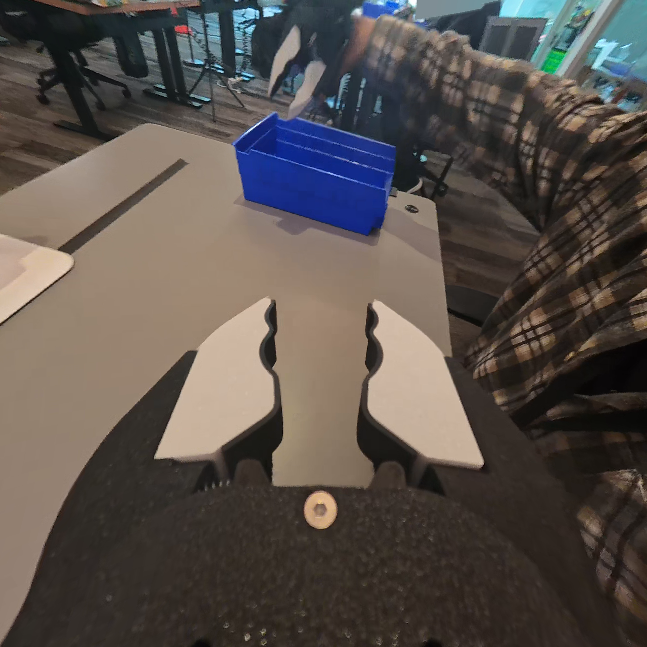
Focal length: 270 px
1. please estimate depth for the plaid sleeve at <525, 175>
Tell me briefly.
398 mm from the camera.
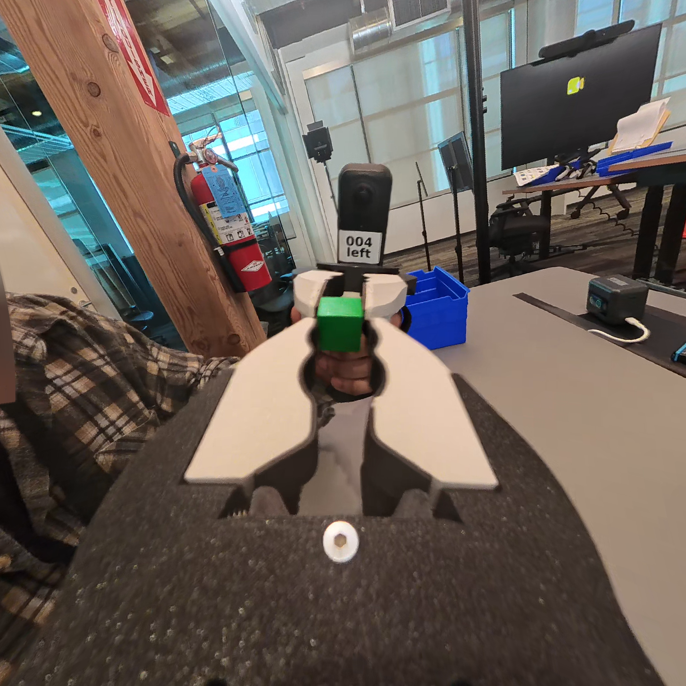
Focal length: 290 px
2. please estimate depth for the blue box at <438, 312>
Tell me briefly.
495 mm from the camera.
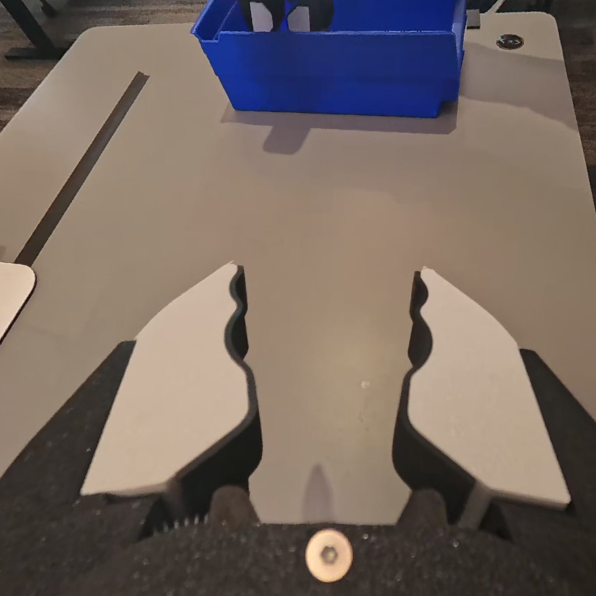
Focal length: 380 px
3. please estimate depth for the grey table at <321, 189>
Tell me briefly.
417 mm from the camera.
